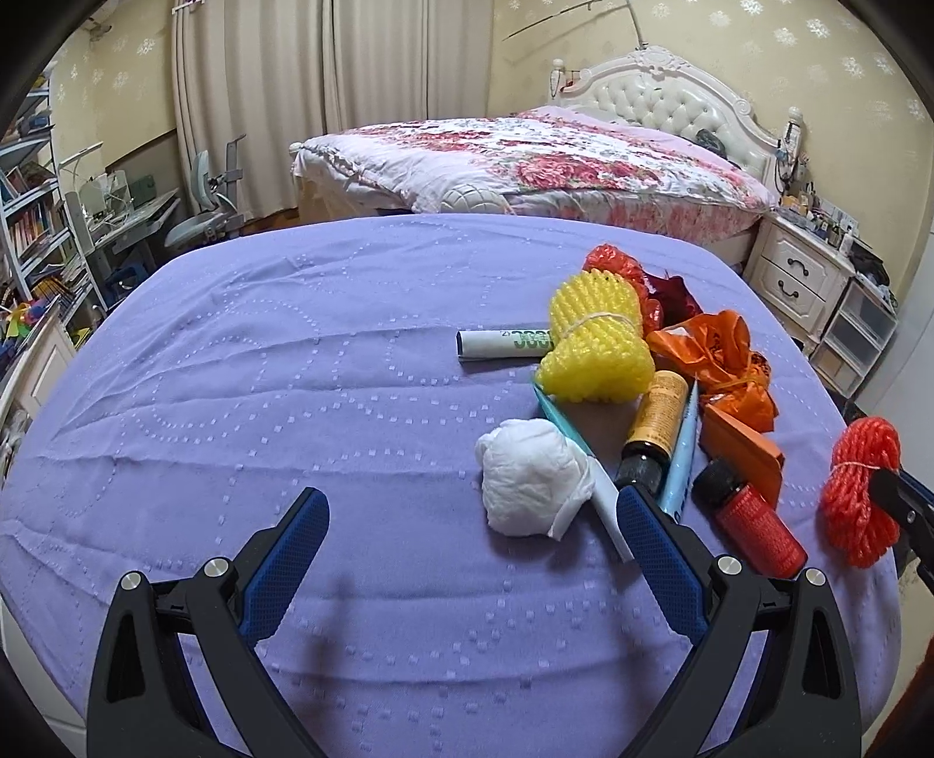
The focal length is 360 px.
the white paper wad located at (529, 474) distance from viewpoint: 12 cm
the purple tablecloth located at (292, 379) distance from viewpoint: 19 cm
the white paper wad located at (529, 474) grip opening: 4 cm
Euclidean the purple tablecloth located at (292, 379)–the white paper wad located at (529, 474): 15 cm
